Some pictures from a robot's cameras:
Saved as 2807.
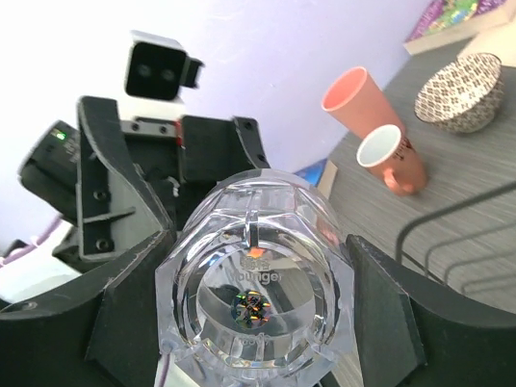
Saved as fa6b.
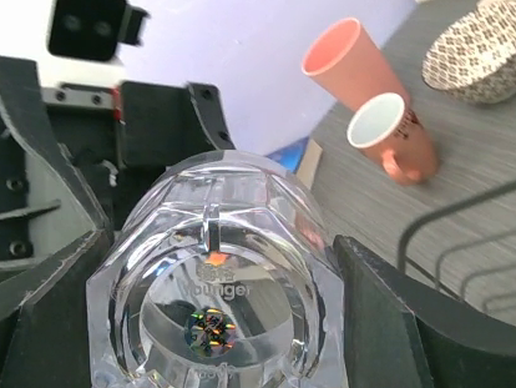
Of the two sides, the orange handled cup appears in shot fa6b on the right.
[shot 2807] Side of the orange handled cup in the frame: right.
